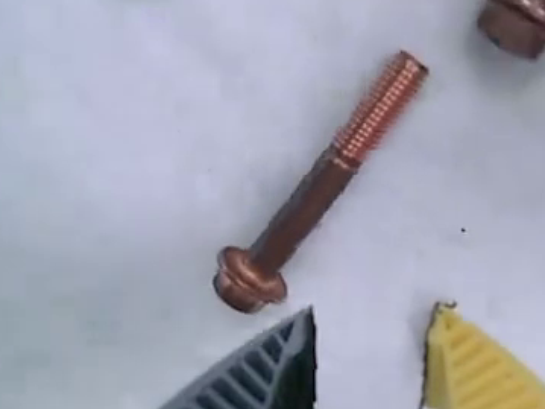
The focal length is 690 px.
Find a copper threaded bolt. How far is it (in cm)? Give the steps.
Pixel: (249, 280)
Endpoints: (227, 304), (424, 80)
Apparent span = √((424 − 227)² + (304 − 80)²) = 298 px
True span ≈ 6.8 cm
Depth = focal length × true span / apparent span = 690 × 6.8 / 298 = 15.7 cm
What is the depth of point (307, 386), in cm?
12.2
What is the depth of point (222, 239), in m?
0.17
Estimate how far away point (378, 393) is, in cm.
18.7
